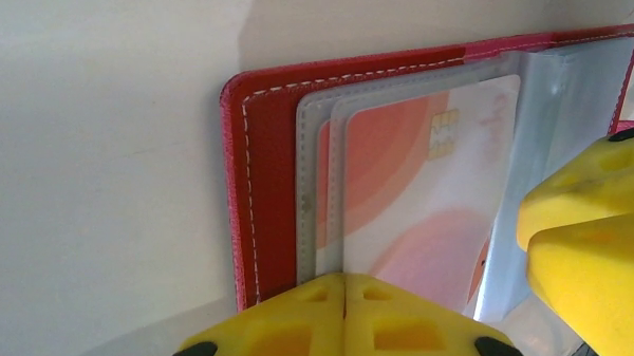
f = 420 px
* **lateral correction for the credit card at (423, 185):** right
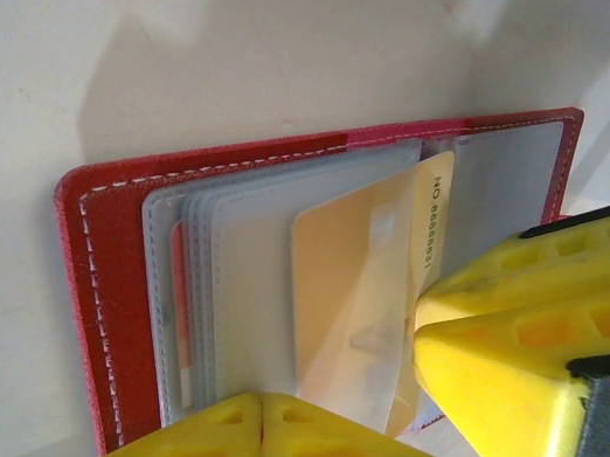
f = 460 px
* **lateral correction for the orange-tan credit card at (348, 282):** right
